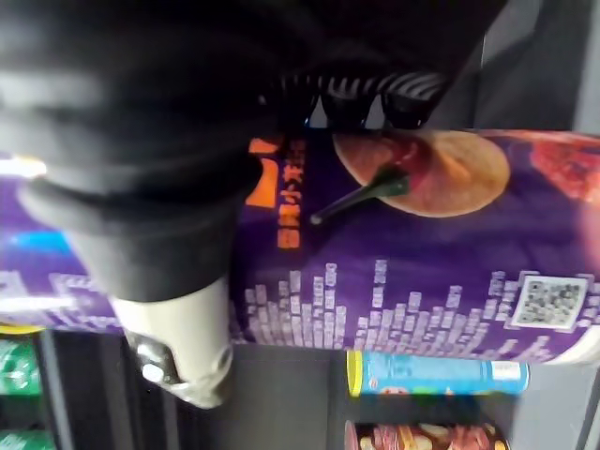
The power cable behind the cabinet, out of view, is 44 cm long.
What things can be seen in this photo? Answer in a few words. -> Gripper, purple container, blue container, dark reddish-brown container, green items
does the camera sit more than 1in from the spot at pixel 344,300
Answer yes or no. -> yes
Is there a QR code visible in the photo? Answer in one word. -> Yes
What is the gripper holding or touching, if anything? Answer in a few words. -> A purple cylindrical container
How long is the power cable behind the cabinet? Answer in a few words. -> 44 cm
